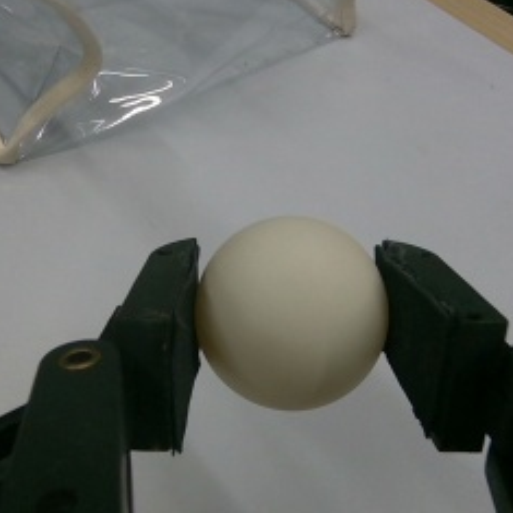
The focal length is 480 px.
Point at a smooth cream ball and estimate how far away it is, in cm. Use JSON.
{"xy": [291, 297], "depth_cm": 7.3}
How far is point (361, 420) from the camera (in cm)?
17.9
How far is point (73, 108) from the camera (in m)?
0.254
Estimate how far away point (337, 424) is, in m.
0.177
